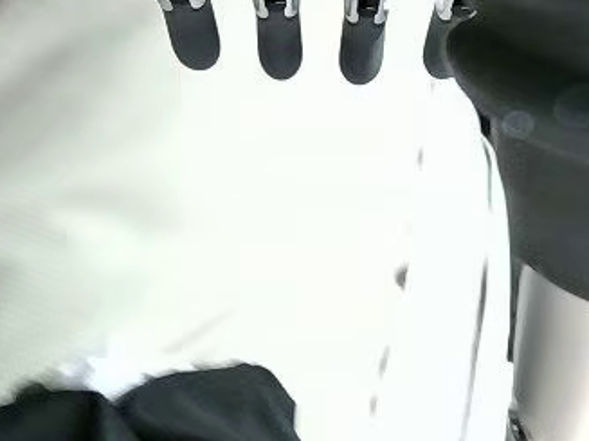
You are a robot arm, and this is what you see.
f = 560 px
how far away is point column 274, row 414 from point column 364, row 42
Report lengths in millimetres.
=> They're about 236 mm apart.
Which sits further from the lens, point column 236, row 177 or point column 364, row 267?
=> Point column 364, row 267, I'd say.
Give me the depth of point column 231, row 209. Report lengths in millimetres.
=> It's 392 mm away.
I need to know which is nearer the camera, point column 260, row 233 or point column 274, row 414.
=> Point column 274, row 414, I think.
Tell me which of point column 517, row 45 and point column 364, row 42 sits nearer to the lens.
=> Point column 517, row 45 is the nearer one.
